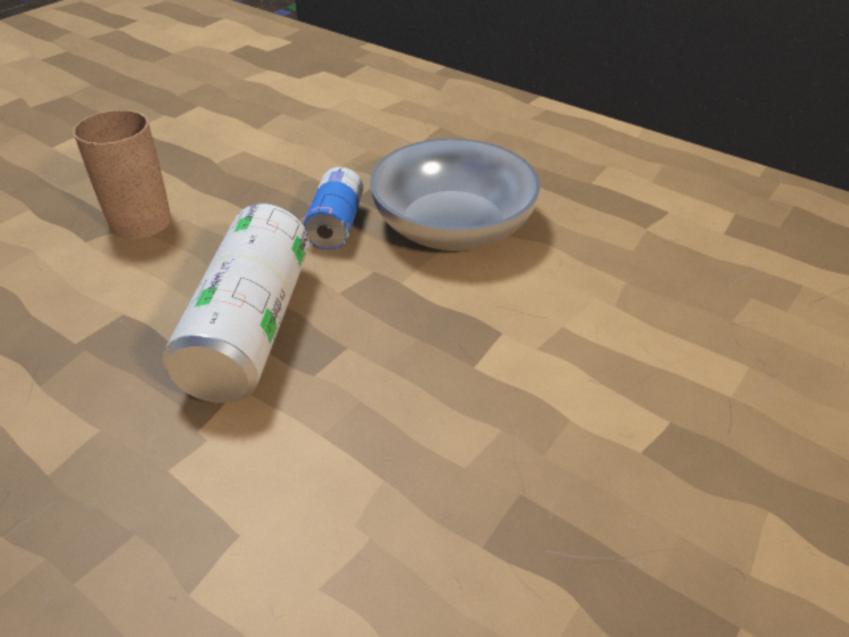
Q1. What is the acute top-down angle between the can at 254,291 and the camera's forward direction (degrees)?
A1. roughly 6 deg

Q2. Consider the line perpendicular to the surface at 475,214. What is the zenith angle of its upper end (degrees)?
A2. roughly 0 deg

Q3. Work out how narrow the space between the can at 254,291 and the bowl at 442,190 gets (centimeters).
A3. roughly 6 cm

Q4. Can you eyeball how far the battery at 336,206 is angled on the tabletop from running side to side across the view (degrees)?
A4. roughly 83 deg

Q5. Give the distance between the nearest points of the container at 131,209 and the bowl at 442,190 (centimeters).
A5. roughly 15 cm

